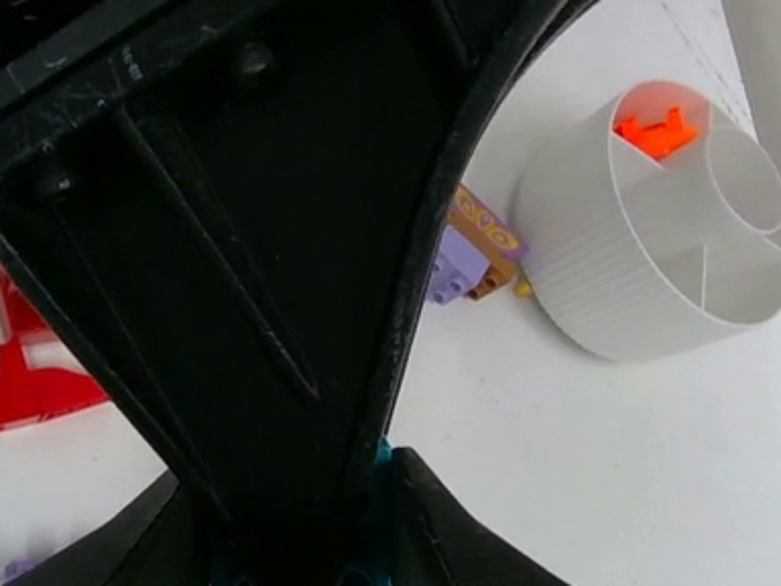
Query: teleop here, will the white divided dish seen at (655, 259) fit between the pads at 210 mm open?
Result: Yes.
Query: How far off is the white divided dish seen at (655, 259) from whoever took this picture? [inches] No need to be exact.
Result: ~17 in.
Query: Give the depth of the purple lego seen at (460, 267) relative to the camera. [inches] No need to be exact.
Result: ~17 in.
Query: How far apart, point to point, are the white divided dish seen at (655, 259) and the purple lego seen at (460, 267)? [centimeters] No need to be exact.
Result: ~11 cm.
